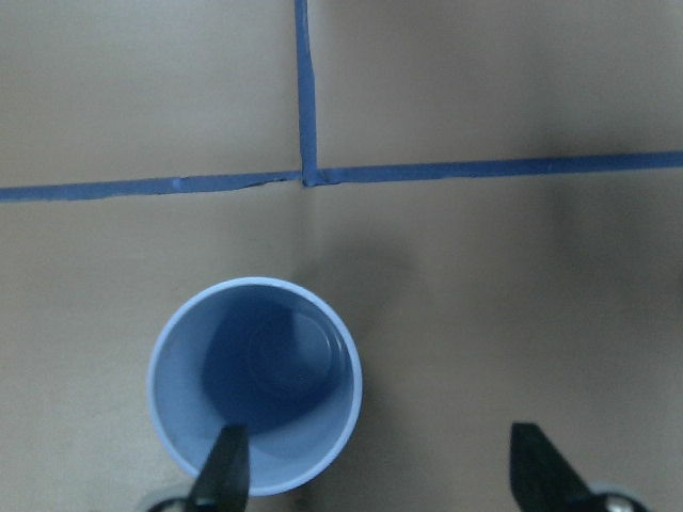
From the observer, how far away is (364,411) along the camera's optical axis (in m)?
0.280

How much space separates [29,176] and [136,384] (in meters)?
0.139

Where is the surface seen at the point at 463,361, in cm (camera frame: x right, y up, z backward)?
(6.7, -6.0, -28.1)

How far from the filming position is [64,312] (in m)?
0.286

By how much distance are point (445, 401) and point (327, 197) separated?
0.135 metres

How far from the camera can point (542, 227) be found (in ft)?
0.940

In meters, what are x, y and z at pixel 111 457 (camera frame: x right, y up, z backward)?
(-0.133, -0.115, -0.279)

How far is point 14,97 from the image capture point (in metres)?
0.296

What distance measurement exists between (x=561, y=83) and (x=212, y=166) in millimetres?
213

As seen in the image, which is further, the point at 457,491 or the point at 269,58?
the point at 269,58

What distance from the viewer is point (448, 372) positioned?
0.921 feet

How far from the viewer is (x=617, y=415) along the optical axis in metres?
0.278

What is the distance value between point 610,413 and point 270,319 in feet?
0.655

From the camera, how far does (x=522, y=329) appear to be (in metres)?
0.282

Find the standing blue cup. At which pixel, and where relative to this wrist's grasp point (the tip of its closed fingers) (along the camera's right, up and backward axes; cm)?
[254,384], offset (-6.2, -1.2, -10.9)

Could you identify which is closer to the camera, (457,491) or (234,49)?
(457,491)

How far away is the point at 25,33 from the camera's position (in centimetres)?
29.9
